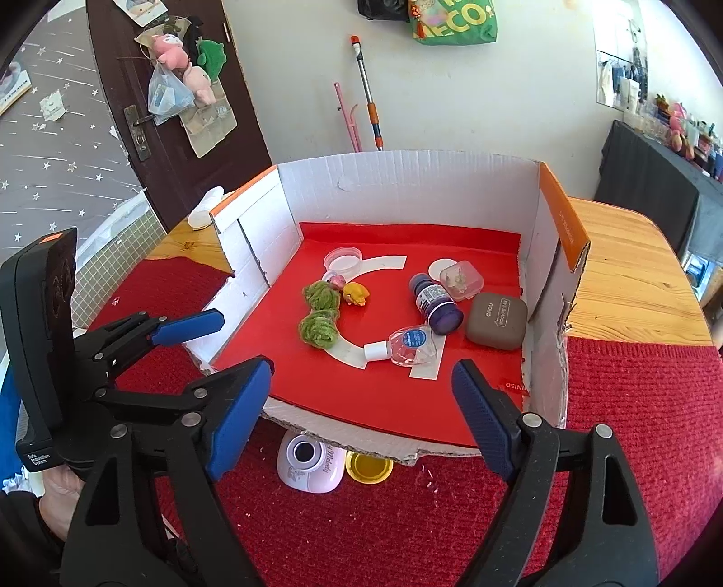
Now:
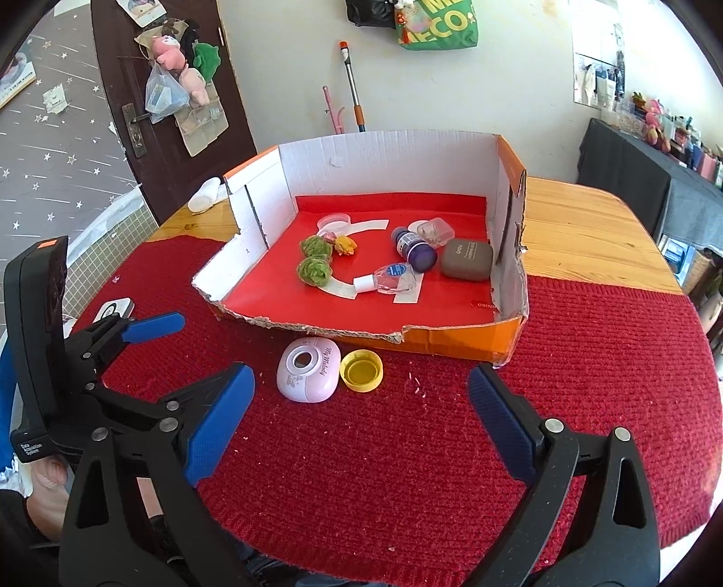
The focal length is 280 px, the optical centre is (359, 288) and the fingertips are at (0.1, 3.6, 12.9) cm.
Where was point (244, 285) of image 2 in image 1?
[240, 337]
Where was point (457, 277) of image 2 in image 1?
[484, 345]
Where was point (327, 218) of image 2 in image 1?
[335, 252]
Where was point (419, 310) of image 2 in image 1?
[439, 389]
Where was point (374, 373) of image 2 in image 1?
[383, 466]
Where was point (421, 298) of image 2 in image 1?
[441, 373]
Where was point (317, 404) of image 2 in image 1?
[321, 493]
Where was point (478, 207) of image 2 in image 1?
[510, 245]
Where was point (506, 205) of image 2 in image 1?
[550, 259]
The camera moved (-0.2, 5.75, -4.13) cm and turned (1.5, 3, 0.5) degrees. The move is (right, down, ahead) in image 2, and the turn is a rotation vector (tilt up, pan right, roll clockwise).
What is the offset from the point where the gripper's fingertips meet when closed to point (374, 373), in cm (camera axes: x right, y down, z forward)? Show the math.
In image 1: (383, 466)
Lens distortion: too large to triangulate
Depth by eye ~ 19.4 cm
Right of the camera ~ 1.1 cm
Down from the camera ~ 6.2 cm
From the fingertips = (right, down, depth) - fingertips = (1.1, 6.2, 19.4) - (0.1, 3.6, 12.9) = (1.0, 2.6, 6.5) cm
Between the fingers? no
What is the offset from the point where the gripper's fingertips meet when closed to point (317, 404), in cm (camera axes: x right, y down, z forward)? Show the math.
In image 1: (321, 493)
Lens distortion: too large to triangulate
Depth by eye ~ 18.7 cm
Right of the camera ~ -3.0 cm
Down from the camera ~ 8.3 cm
From the fingertips = (right, down, depth) - fingertips = (-3.0, 8.3, 18.7) - (0.1, 3.6, 12.9) = (-3.1, 4.7, 5.8) cm
Between the fingers? no
